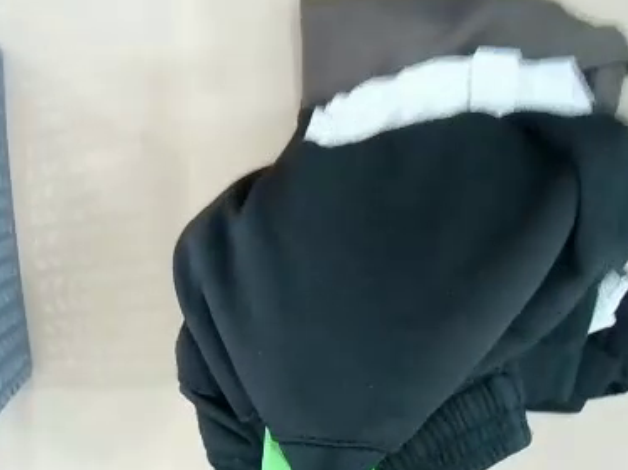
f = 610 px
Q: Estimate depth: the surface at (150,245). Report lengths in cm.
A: roughly 45.4 centimeters
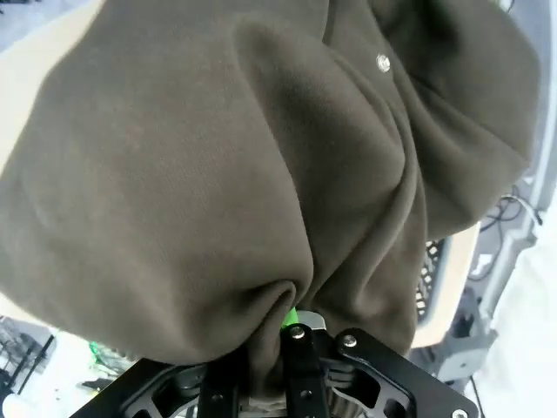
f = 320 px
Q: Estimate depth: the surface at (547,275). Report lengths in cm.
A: roughly 108.5 centimeters
